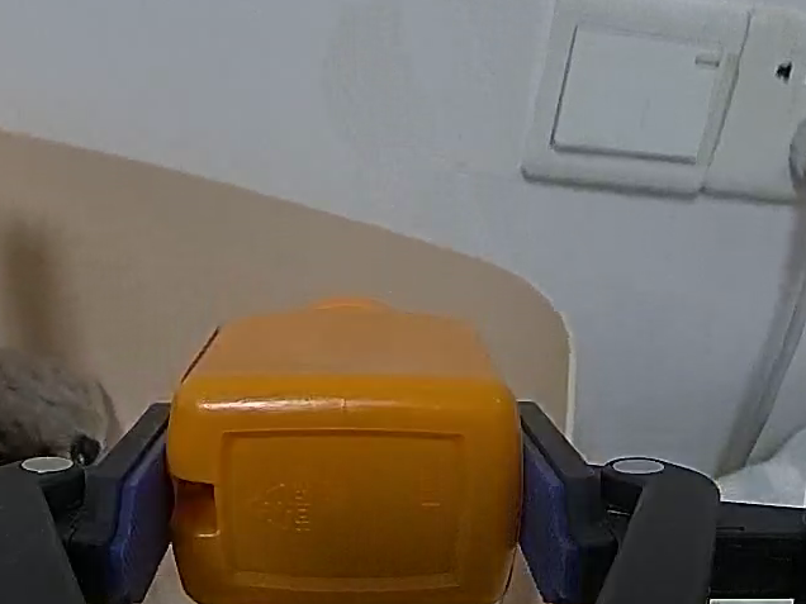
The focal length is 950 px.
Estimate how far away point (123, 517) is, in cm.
10.1
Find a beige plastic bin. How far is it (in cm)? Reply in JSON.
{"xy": [100, 265], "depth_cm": 33.6}
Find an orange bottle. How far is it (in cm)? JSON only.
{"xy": [340, 441], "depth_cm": 11.5}
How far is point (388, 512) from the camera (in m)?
0.115
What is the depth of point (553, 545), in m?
0.102
